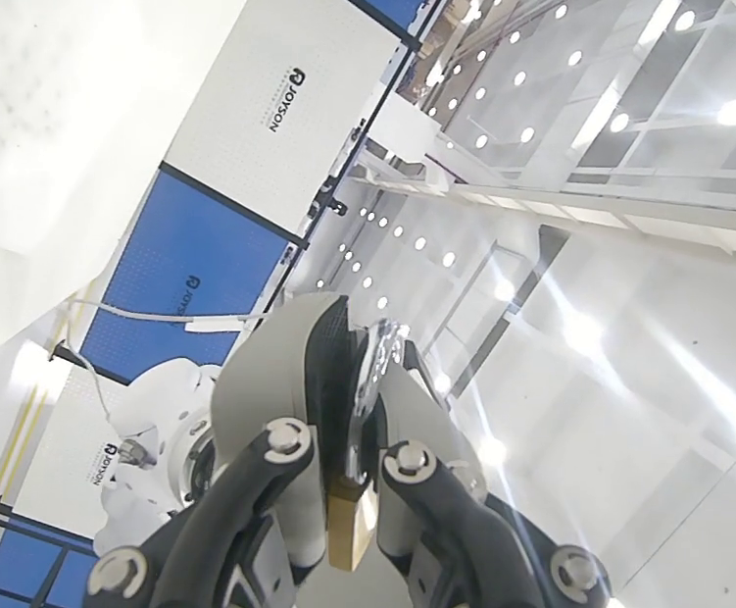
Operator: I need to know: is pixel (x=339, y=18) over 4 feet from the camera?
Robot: Yes.
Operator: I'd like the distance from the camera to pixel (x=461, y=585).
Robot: Approx. 0.2 feet.
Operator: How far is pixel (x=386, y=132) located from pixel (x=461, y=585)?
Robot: Approx. 19.5 feet.
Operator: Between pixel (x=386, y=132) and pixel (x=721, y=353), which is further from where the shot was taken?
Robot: Pixel (x=386, y=132).
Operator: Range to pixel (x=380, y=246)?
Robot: Approx. 24.1 feet.
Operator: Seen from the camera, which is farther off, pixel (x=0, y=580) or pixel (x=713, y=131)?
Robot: Pixel (x=713, y=131).
